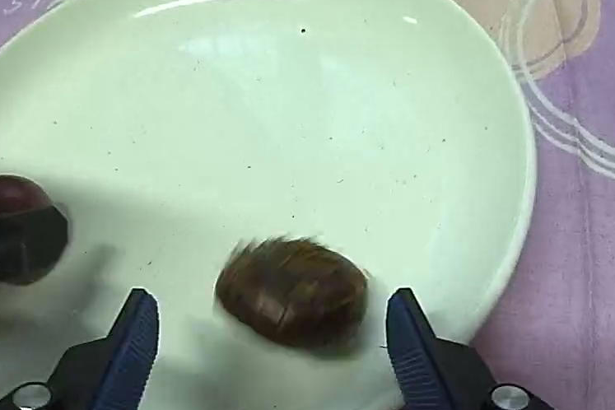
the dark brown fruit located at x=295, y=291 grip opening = 43 millimetres
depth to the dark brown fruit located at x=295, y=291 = 139 millimetres
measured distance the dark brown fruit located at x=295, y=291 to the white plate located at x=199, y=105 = 115 millimetres
